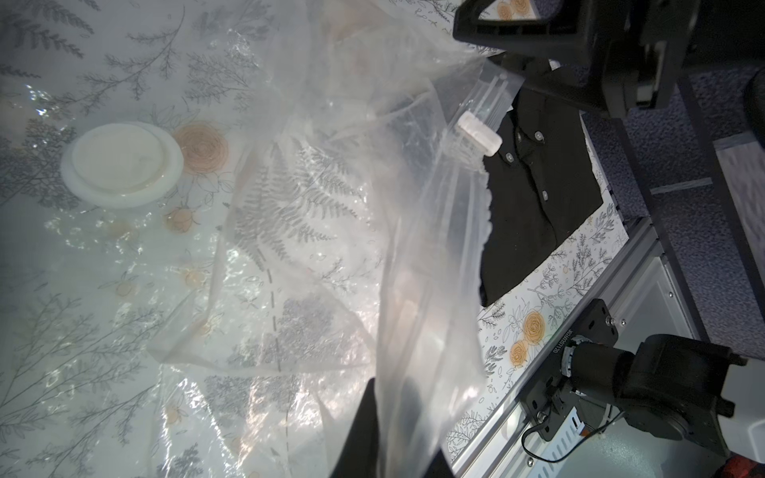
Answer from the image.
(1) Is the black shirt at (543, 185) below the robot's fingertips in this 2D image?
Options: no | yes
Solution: no
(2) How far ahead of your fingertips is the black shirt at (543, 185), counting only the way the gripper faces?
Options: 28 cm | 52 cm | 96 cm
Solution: 28 cm
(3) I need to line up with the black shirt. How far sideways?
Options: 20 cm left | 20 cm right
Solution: 20 cm right
